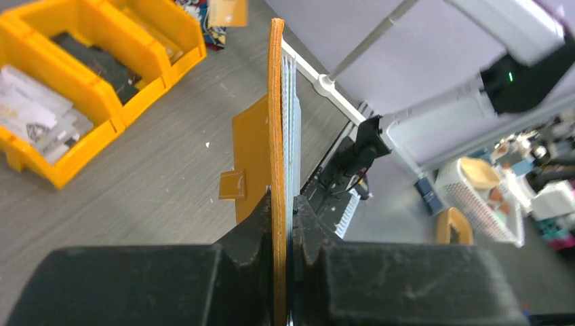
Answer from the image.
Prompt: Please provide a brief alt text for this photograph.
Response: A black gripper is positioned over a grey surface with storage bins and assorted items around it.

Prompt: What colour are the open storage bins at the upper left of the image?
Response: Yellow-orange

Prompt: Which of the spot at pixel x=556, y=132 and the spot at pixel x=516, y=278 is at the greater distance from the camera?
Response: spot at pixel x=516, y=278

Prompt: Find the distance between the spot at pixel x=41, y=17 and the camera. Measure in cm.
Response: 38.9

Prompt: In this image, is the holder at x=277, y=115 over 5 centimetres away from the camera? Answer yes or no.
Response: Yes

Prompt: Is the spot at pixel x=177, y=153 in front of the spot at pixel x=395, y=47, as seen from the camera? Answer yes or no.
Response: Yes

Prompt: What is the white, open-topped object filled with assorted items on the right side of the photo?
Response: It is a basket.

